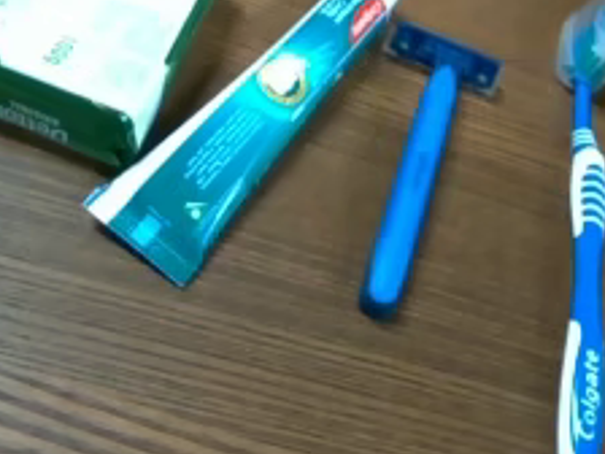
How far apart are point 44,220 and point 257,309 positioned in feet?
0.203

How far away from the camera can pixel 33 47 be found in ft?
0.780

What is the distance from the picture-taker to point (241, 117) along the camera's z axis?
259 millimetres

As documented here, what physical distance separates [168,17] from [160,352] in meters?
0.097

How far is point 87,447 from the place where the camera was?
0.214 meters

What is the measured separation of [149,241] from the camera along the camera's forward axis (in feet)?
0.787

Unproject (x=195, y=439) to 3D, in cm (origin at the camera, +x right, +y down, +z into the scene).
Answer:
(-2.5, 5.1, 22.1)

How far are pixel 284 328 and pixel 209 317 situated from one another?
21mm

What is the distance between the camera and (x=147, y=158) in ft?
0.818

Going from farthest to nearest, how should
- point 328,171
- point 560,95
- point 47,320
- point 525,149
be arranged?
point 560,95
point 525,149
point 328,171
point 47,320

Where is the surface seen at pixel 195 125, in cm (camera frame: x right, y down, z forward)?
(-3.0, -3.0, 25.5)

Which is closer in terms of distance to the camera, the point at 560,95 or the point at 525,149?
the point at 525,149

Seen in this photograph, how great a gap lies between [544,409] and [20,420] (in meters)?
0.139

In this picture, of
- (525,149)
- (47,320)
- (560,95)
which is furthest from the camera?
(560,95)

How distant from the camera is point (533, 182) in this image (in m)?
0.295

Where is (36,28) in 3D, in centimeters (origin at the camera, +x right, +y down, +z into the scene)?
(-7.2, -5.4, 24.2)

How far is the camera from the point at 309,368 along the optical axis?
0.238 meters

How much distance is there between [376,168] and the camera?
280 mm

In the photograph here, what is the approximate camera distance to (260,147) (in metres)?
0.258

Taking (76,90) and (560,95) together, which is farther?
(560,95)

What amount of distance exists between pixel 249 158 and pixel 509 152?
9.8 cm

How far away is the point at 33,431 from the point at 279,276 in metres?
0.075

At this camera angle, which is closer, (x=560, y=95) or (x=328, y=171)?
(x=328, y=171)
